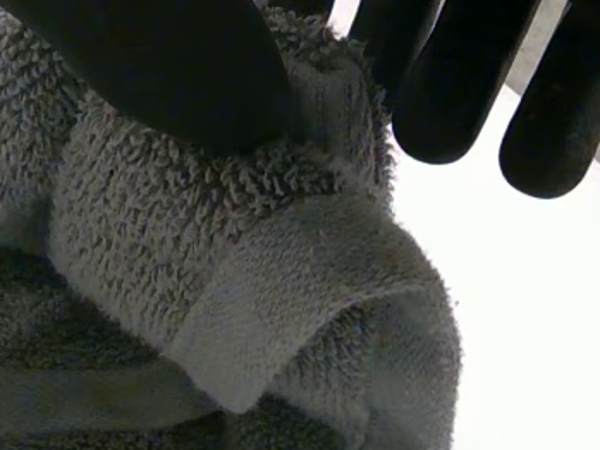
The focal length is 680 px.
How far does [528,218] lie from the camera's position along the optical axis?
0.441 meters

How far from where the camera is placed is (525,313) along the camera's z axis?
37.2cm

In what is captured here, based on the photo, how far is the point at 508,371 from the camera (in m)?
0.336

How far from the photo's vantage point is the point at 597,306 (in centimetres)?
41.0

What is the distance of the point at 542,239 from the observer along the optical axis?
43.3 centimetres

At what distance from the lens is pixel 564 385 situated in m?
0.347
